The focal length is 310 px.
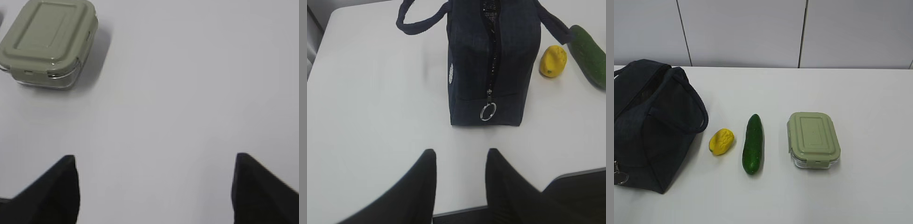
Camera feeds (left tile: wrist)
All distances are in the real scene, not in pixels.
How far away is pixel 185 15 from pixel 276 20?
149 millimetres

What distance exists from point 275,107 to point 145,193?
206 mm

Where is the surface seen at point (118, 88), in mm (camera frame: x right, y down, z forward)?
(-42, -32, 431)

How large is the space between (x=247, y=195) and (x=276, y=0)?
1.728 ft

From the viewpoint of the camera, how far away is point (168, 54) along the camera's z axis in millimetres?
468

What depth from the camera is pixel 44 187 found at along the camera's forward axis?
3.63 inches

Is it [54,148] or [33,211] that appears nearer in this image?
[33,211]

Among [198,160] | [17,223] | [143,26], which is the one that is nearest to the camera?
[17,223]

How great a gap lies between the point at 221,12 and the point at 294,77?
0.167 metres

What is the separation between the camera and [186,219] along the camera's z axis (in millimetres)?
331

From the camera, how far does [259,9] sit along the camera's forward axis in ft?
1.737

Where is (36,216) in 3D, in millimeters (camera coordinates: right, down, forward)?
(-28, 26, 81)

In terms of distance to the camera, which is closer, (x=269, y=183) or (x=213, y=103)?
(x=269, y=183)

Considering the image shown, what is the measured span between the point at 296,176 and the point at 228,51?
207 millimetres

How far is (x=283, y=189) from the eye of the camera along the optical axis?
0.300ft

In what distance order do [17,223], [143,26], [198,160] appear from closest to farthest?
[17,223], [198,160], [143,26]

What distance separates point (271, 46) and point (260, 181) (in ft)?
1.415

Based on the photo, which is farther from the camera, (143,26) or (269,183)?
(143,26)

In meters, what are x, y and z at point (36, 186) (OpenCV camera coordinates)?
(-0.033, 0.022, 0.093)

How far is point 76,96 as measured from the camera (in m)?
0.422

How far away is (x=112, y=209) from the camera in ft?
1.105

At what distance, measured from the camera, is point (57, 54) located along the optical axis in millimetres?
377

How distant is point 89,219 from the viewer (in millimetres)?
331
